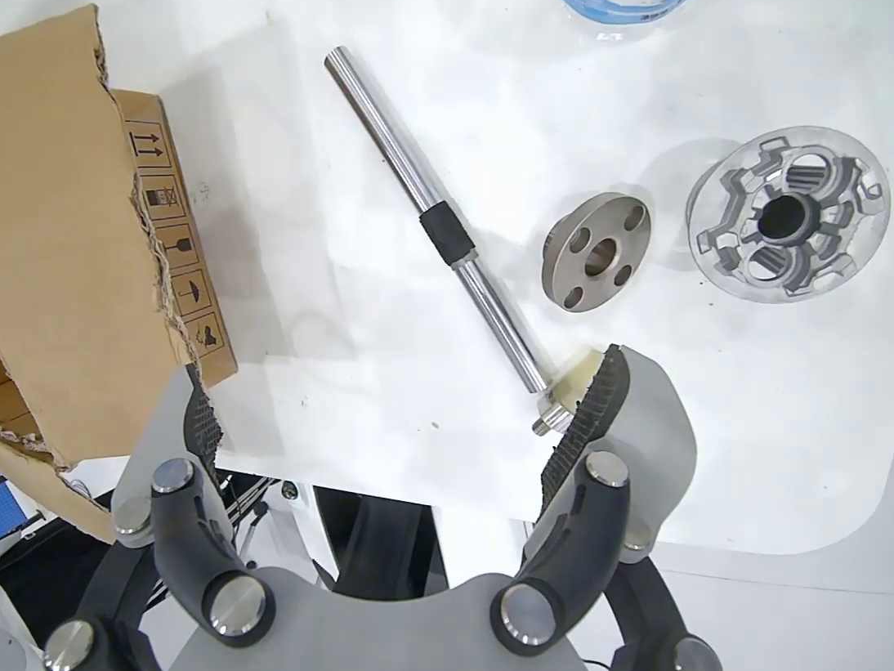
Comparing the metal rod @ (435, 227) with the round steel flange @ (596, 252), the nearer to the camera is the round steel flange.
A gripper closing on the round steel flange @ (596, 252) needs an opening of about fifty-eight millimetres.
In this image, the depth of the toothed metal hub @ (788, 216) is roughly one hundred fourteen millimetres.
